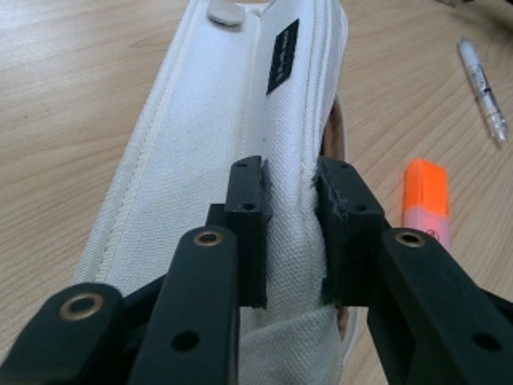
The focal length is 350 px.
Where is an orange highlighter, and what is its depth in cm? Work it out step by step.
Location: (427, 199)
Edges: (403, 203), (448, 203)
Apparent span = 448 - 403 = 45 px
Physical span ≈ 2.5 cm
Depth = focal length × physical span / apparent span = 350 × 2.5 / 45 = 19.4 cm
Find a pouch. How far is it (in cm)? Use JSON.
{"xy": [233, 145], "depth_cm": 19.8}
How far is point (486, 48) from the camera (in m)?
0.360
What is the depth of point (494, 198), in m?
0.234
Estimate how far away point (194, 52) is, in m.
0.235
